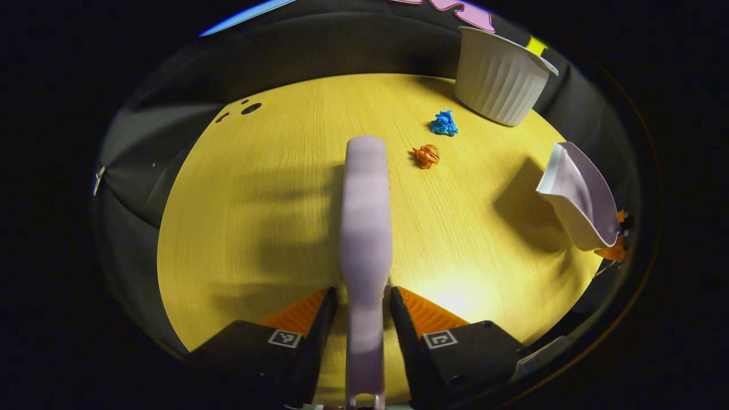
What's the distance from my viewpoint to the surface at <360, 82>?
300 mm

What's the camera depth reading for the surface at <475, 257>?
149 mm

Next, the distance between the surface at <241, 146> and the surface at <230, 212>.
126 mm

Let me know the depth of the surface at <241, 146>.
218 mm

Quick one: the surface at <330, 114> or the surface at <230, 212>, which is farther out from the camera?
The surface at <330, 114>

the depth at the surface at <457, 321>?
75 mm

